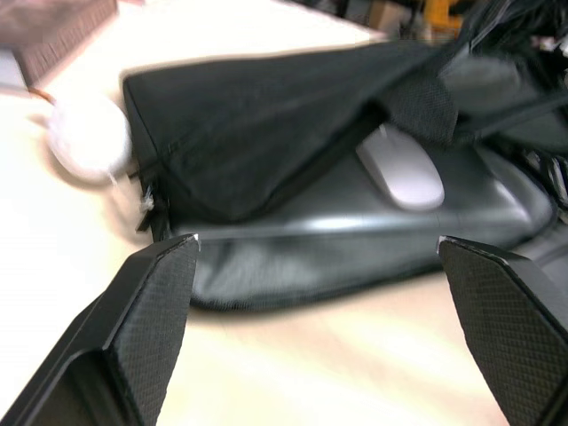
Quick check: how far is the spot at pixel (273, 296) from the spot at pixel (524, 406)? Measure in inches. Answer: 6.2 inches
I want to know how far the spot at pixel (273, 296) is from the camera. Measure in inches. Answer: 8.4 inches
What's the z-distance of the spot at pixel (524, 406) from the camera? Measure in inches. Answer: 2.6 inches
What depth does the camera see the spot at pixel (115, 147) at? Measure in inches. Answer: 10.5 inches
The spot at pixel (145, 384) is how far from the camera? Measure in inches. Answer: 2.6 inches
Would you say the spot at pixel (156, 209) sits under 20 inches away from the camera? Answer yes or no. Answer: Yes
